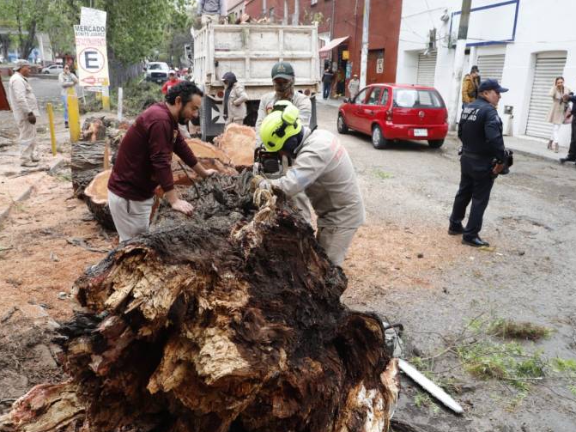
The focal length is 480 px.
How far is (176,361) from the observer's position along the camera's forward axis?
6.08ft

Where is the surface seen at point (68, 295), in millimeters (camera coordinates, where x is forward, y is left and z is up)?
(4142, 1925, -699)

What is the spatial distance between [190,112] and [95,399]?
2.31 metres

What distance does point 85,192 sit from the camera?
581 cm

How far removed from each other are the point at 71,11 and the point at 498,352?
19.8 metres

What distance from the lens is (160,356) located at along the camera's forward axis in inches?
80.0

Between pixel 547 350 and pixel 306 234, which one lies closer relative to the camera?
pixel 306 234

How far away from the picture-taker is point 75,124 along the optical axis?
1054 centimetres

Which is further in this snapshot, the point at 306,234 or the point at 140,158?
the point at 140,158

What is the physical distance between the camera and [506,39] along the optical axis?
47.9ft

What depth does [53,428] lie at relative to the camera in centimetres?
216

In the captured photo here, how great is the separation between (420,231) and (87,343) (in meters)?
5.17

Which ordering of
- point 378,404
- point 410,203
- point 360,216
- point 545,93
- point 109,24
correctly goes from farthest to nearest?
1. point 109,24
2. point 545,93
3. point 410,203
4. point 360,216
5. point 378,404

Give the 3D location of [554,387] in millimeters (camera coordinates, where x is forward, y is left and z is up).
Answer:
(3282, -1832, -1179)

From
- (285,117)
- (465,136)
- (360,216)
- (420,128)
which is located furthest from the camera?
(420,128)

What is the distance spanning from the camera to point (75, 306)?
13.0 feet

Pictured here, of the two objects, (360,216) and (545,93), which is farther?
(545,93)

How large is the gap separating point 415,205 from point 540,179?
371 centimetres

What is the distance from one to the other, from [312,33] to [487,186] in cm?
544

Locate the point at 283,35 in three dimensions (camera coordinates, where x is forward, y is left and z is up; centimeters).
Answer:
(941, 9, 357)

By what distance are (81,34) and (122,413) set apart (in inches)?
424

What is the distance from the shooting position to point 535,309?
4360mm

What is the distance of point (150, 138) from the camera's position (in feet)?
11.5
